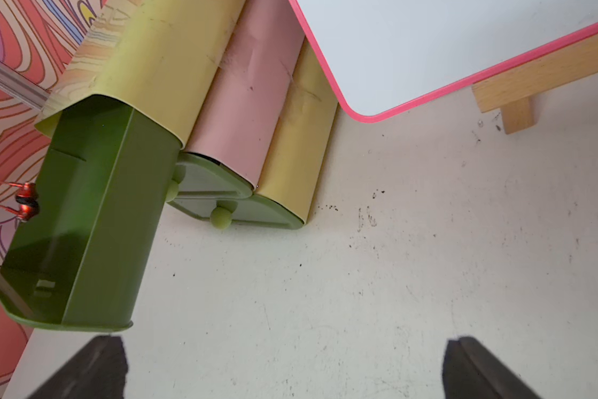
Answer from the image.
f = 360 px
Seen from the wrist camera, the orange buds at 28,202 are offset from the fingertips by 259 millimetres left.
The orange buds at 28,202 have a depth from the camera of 354 millimetres.
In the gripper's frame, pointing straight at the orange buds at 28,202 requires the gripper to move down.
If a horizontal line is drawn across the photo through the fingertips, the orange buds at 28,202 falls above it.
